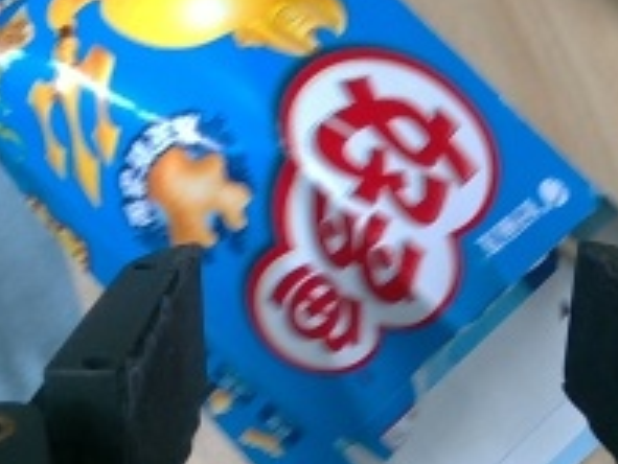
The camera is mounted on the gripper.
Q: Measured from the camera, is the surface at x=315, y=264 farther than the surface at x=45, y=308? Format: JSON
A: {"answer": false}
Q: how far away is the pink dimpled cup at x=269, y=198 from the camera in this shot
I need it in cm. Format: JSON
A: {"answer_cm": null}
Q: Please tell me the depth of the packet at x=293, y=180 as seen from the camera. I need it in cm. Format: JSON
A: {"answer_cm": 14.1}
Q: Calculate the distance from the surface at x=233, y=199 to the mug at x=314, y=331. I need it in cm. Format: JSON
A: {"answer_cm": null}
